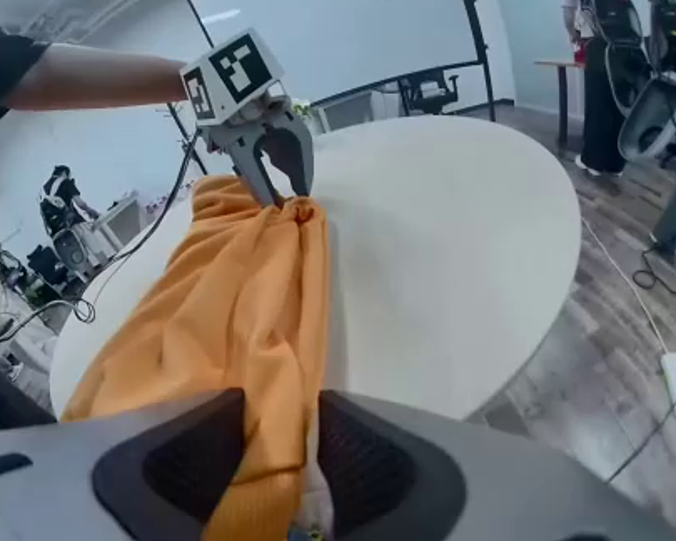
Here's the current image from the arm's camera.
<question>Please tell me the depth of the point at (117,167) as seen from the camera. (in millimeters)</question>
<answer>2417 millimeters.</answer>
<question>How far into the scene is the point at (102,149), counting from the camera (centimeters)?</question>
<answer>221.7 centimeters.</answer>
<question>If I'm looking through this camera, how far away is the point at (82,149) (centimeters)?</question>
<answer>210.3 centimeters.</answer>
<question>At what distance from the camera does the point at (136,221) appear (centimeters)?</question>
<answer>290.8 centimeters.</answer>
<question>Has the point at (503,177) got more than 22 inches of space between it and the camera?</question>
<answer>No.</answer>
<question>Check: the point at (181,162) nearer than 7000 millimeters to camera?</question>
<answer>Yes.</answer>
